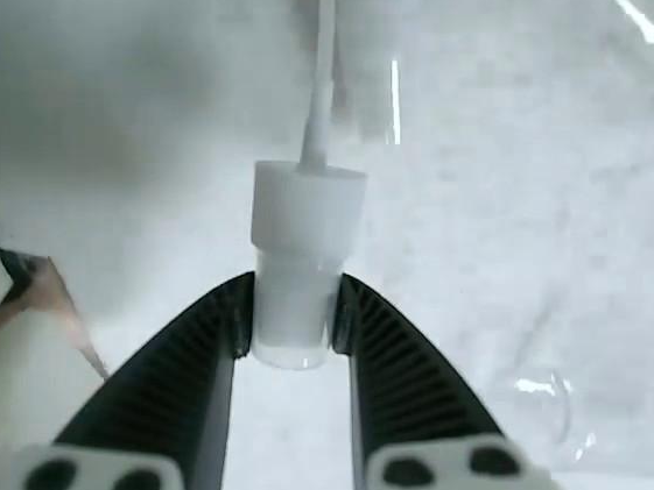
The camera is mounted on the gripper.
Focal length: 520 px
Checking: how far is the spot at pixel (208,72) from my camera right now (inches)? 5.9
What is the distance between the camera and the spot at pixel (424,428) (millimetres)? 89
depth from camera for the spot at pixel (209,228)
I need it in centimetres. 16.9
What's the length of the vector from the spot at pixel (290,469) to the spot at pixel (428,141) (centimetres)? 14.1
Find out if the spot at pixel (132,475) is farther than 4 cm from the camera Yes.
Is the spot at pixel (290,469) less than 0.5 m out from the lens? Yes.
